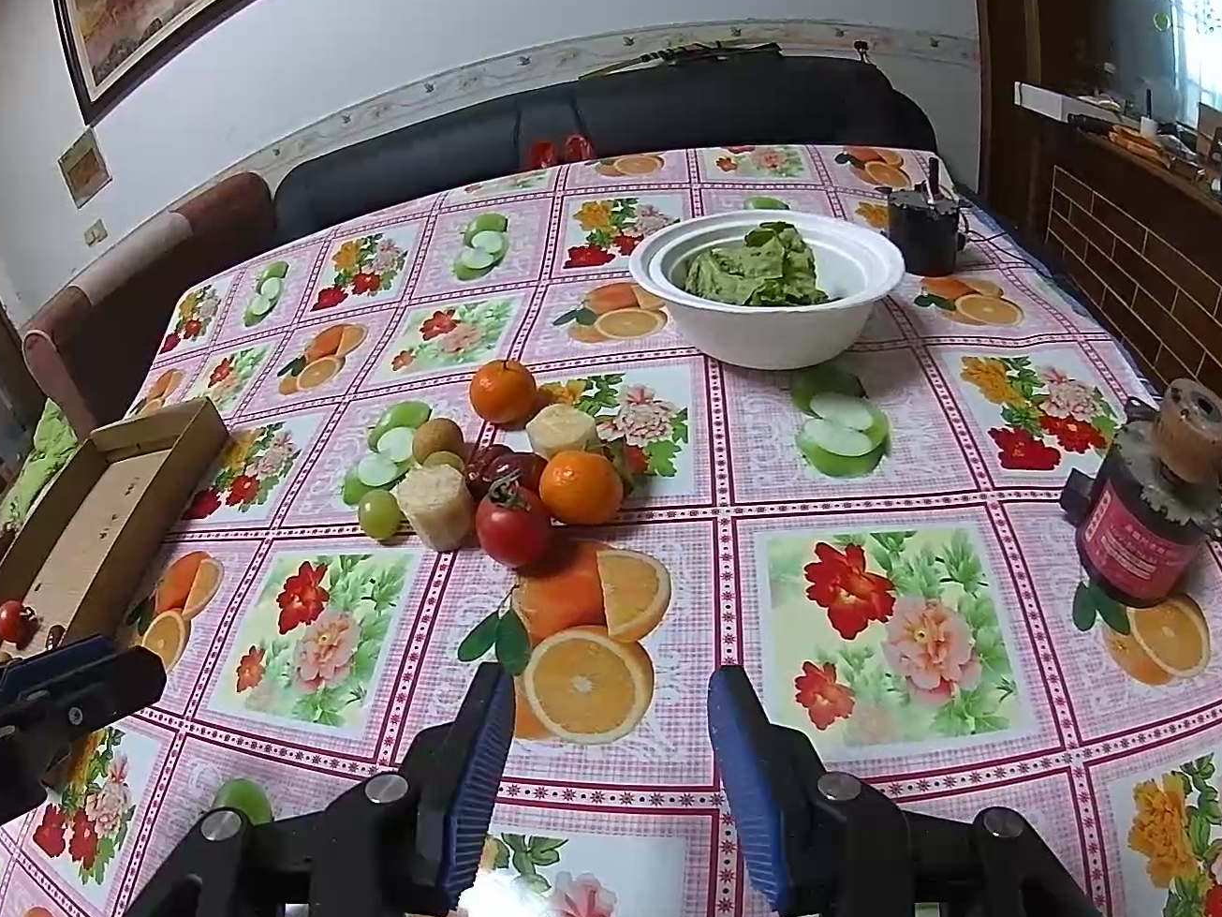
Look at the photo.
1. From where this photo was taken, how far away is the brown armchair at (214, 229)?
1273 mm.
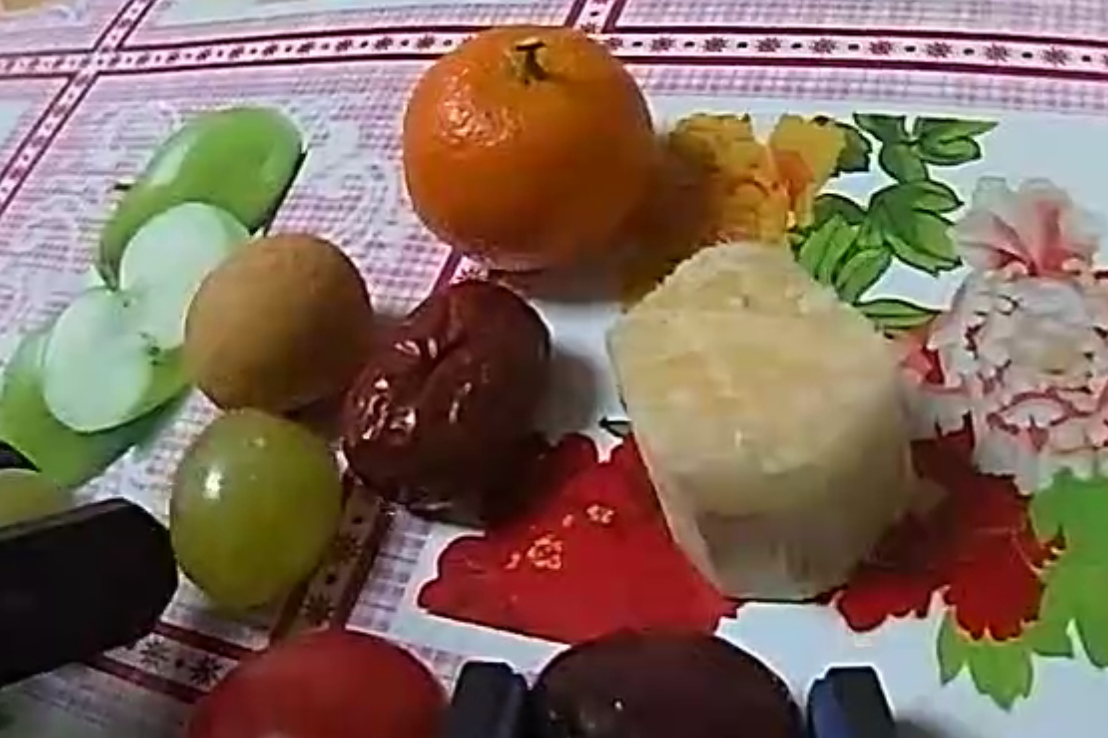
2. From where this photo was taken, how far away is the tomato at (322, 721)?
117 mm.
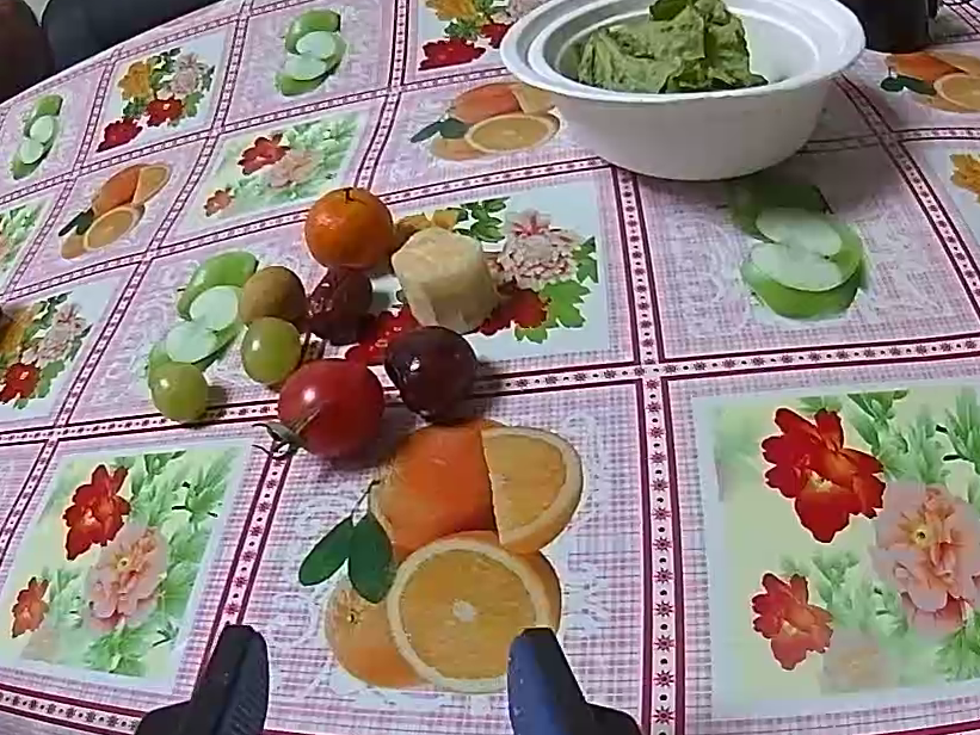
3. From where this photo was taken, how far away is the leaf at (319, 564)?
217 mm.
